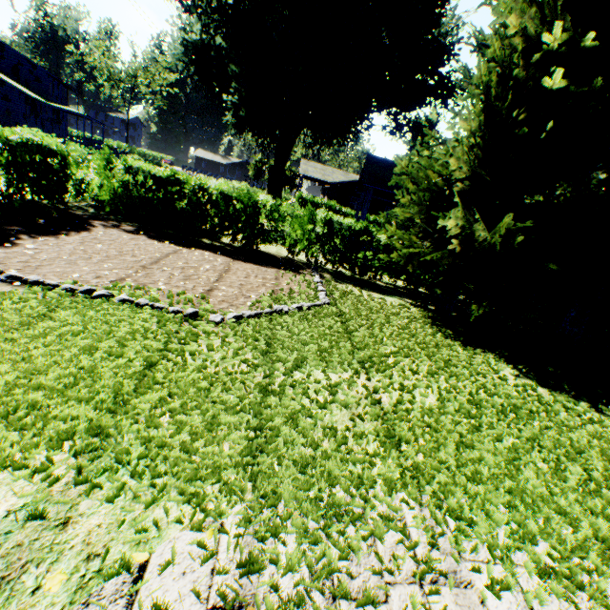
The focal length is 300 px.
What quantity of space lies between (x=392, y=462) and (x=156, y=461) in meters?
2.10

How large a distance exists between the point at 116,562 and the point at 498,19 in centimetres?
976

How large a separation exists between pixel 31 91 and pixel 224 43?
36.5 metres

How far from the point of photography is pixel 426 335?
659cm

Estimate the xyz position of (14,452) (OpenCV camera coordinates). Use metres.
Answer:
(-2.02, 1.02, 2.12)

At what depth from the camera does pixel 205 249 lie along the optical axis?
29.0ft

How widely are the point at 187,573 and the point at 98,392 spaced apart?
1767 mm

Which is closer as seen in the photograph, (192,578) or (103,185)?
(192,578)

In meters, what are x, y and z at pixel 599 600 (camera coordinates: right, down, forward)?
(2.12, 2.13, 2.19)

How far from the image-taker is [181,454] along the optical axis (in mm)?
2410

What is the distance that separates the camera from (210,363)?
3.69 metres

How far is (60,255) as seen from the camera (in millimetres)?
5641

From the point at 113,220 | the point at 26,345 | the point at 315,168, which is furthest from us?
the point at 315,168

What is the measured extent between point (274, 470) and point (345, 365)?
2.18 m

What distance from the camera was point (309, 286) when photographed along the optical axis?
7.79 meters

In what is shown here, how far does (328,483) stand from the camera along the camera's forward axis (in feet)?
8.30

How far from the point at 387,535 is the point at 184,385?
224cm

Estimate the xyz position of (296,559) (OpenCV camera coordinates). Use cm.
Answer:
(-5, 159, 190)

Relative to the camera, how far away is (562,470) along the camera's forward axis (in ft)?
11.4

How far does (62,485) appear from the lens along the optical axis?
203cm

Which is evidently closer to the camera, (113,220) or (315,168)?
(113,220)

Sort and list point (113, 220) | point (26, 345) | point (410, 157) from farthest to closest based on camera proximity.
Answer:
point (113, 220) → point (410, 157) → point (26, 345)

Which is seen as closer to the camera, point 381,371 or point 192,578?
point 192,578
